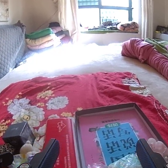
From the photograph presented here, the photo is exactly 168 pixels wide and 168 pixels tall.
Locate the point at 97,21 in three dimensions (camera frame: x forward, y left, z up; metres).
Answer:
(3.354, -0.335, 1.826)

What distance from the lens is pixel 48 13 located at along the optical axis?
252.1 cm

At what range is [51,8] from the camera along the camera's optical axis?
8.126 ft

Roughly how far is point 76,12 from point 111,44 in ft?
3.476

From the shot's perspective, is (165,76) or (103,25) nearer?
(165,76)

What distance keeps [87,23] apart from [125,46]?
258.9 centimetres

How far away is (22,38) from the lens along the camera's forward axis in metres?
1.686

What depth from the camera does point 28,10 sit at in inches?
91.89

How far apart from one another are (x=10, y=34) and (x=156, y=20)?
10.561 ft

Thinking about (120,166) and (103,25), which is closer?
(120,166)

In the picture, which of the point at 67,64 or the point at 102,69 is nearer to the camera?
the point at 102,69

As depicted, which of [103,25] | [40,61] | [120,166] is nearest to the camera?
[120,166]

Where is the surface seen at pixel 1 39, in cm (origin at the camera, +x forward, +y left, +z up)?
(117.8, 94.7, 54.3)

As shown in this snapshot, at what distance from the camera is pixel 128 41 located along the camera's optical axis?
113.2 centimetres

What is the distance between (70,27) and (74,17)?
235 mm

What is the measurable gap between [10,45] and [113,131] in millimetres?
1553

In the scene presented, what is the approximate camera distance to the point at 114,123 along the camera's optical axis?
0.393m

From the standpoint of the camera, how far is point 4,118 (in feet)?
1.566

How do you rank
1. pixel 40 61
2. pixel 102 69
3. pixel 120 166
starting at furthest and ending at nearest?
pixel 40 61, pixel 102 69, pixel 120 166

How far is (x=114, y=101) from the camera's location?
516 mm

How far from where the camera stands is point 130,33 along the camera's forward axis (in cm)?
284.4

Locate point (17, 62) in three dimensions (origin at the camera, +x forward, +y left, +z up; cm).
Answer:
(145.9, 84.6, 30.2)

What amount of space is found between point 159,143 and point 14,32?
1.940 m
